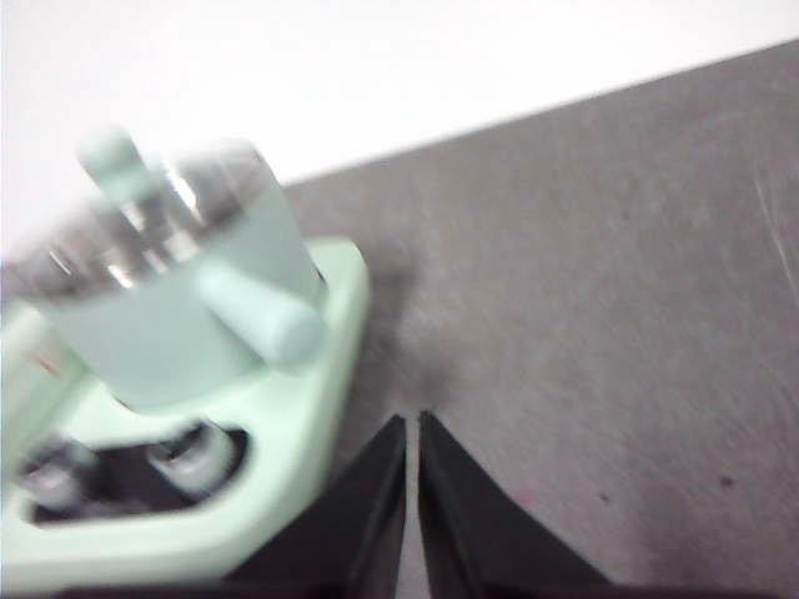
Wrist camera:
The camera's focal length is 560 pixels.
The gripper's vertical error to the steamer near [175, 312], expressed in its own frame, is 4.1 cm down.
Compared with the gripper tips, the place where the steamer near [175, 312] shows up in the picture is higher.
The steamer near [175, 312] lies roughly 21.1 cm from the fingertips.
